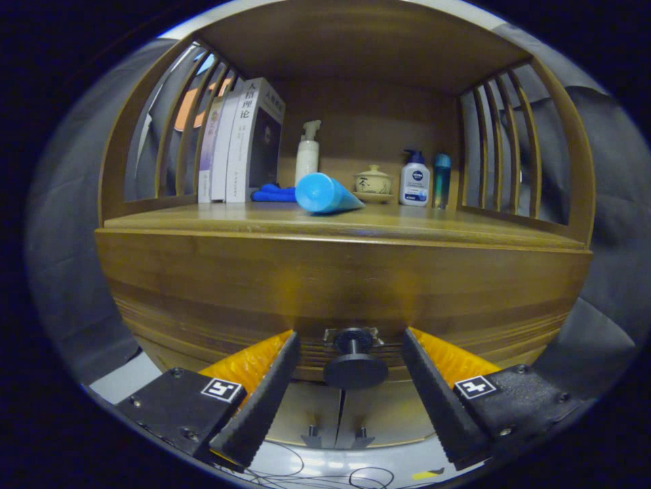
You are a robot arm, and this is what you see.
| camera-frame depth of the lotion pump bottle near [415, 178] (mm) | 400 |
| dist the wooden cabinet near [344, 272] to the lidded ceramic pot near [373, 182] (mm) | 307 |
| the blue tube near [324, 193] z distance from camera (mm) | 153 |
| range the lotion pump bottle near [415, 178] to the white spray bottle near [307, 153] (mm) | 225 |
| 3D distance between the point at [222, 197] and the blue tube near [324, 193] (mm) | 240 |
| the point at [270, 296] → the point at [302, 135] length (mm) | 404 |
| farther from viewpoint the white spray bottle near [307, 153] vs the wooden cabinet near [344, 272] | white spray bottle |
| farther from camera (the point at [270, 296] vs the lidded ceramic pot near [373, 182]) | lidded ceramic pot near [373, 182] |
